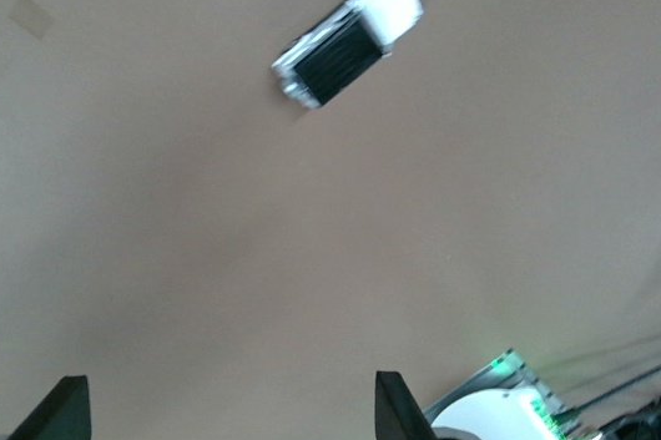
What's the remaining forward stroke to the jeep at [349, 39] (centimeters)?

25.1 centimeters

